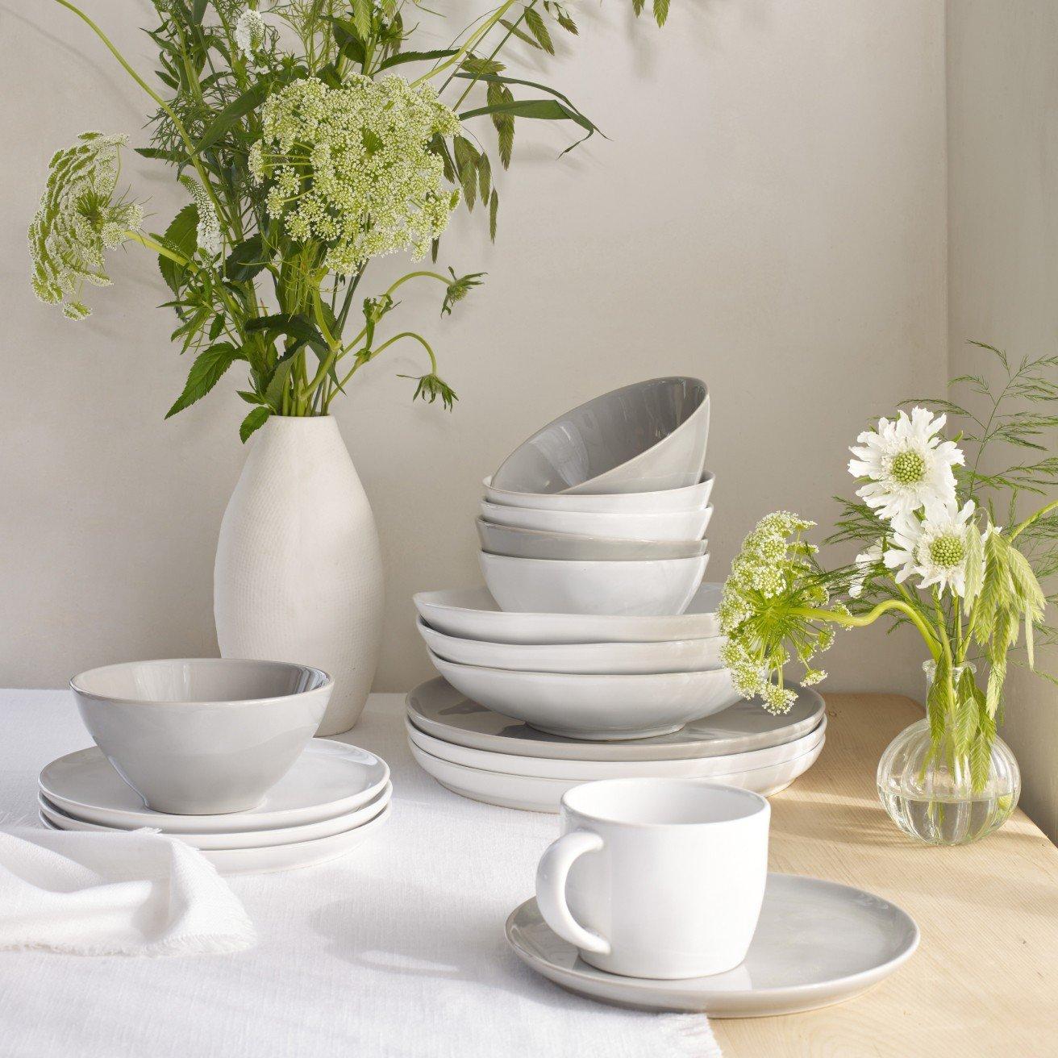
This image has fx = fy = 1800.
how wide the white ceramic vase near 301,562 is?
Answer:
~12.7 centimetres.
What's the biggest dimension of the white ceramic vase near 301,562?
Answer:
~24.9 centimetres.
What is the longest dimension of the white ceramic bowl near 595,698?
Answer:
~20.3 centimetres.
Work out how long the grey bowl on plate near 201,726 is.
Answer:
~13.8 centimetres.
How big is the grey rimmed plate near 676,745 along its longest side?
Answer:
~28.2 centimetres.
